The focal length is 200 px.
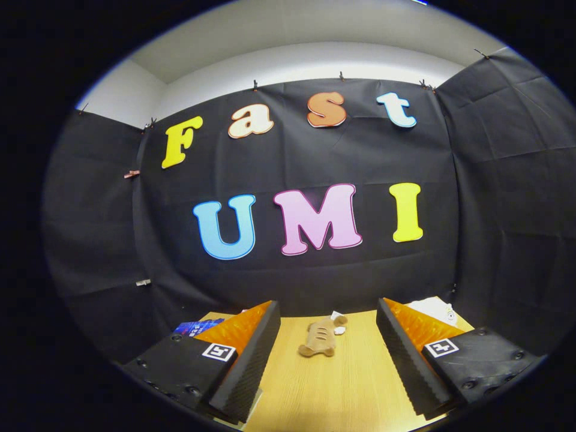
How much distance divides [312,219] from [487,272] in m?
0.896

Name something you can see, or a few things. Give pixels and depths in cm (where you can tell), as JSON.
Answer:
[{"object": "tan plush-lined shoe", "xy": [319, 339], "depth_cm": 49.6}, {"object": "light wooden table", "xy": [324, 389]}]

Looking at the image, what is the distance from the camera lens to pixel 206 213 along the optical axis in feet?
2.937

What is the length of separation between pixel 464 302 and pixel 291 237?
1.032 metres

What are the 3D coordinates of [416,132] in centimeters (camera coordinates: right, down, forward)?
(61.0, -50.1, 74.9)

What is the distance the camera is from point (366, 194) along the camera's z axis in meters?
0.788

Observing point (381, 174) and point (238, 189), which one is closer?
point (381, 174)

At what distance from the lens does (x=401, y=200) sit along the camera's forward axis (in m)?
0.766

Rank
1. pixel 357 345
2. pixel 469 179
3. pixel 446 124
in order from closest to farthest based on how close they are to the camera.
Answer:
1. pixel 357 345
2. pixel 469 179
3. pixel 446 124

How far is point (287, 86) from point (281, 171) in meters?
0.581

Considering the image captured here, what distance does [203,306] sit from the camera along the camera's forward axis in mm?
930

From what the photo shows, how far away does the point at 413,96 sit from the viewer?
2.432 feet

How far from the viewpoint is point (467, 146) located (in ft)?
1.975

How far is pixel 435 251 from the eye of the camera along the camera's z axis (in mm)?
735

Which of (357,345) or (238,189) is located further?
(238,189)

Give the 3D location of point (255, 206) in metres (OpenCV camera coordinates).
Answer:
(-0.145, -0.050, 0.859)

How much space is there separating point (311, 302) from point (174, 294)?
0.810 metres

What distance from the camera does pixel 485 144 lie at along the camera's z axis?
0.482 metres
